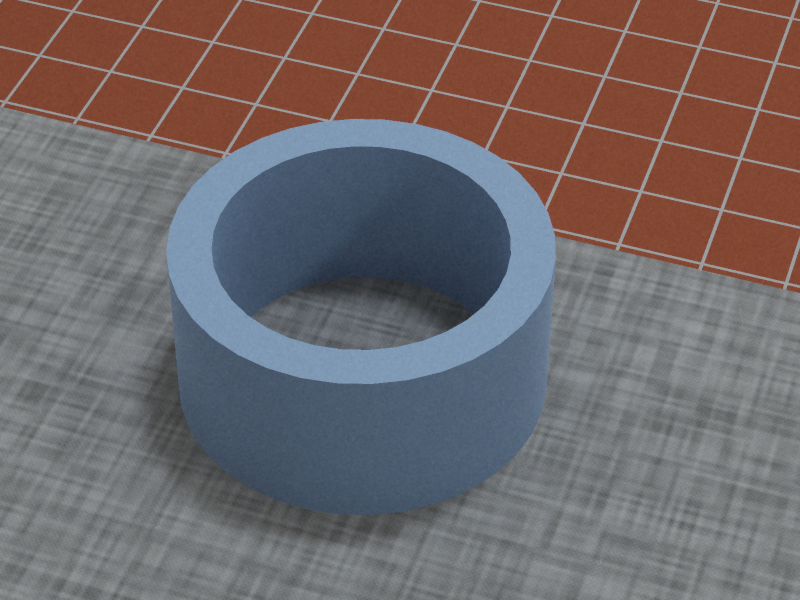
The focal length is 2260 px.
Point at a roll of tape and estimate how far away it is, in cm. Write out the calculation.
Position in the image: (361, 400)
Edge pixels: (172, 317), (551, 317)
Size in pixels = 551 - 172 = 379 px
Physical size ~ 9.5 cm
Depth = focal length * physical size / size in pixels = 2260 * 9.5 / 379 = 56.6 cm
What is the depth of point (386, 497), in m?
0.57
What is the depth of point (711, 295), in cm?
63.1
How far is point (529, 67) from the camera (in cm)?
167.5
